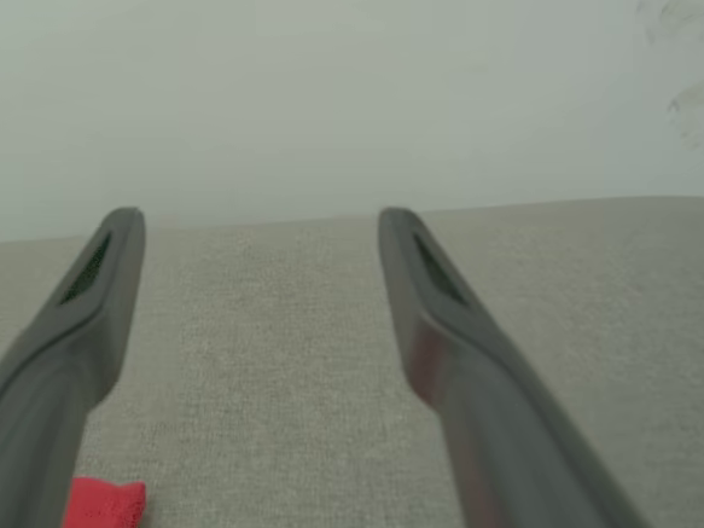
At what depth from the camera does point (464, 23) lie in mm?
578

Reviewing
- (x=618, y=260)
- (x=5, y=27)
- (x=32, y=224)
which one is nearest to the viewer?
(x=618, y=260)

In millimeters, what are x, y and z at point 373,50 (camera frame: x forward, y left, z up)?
(586, -22, 216)

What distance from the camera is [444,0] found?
22.28 inches

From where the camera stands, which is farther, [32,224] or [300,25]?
[32,224]

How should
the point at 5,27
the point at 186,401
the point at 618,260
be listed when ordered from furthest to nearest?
the point at 5,27
the point at 618,260
the point at 186,401

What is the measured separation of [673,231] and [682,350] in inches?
5.68

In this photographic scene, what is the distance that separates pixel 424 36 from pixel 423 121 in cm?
8.7

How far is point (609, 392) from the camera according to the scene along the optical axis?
0.311 m

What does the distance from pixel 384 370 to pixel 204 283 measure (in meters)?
0.149

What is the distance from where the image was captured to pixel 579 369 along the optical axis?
32.3cm

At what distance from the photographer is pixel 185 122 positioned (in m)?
0.611

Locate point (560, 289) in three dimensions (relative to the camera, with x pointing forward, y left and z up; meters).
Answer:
(0.386, -0.124, -0.013)

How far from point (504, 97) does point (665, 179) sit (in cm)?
19.7

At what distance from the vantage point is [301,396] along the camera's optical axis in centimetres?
30.6

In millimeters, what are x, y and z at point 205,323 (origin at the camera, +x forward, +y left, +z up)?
(361, 90, -36)

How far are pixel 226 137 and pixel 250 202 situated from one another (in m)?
0.081

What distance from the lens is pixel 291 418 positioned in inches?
11.62

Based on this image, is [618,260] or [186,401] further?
[618,260]

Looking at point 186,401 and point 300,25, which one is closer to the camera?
point 186,401

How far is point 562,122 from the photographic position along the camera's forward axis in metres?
0.632

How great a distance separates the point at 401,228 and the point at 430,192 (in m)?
0.574

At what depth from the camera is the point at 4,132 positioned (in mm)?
609
